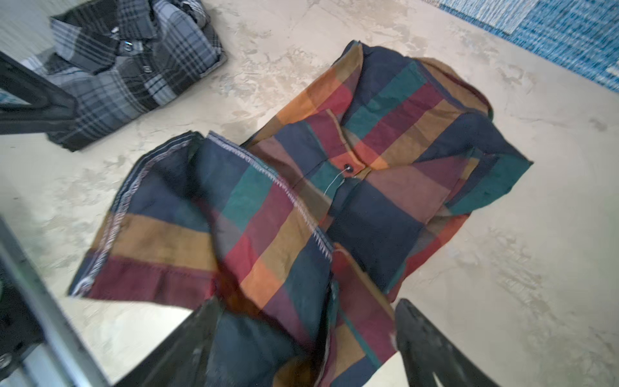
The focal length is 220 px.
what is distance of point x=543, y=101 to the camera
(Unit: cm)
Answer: About 32.5 cm from the camera.
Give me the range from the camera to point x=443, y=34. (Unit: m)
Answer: About 0.374 m from the camera.
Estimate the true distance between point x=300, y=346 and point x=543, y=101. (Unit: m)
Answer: That's roughly 0.463 m.
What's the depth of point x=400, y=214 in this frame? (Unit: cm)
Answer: Maybe 26.1 cm.
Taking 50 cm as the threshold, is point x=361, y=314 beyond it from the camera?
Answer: no
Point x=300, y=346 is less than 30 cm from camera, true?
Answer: yes
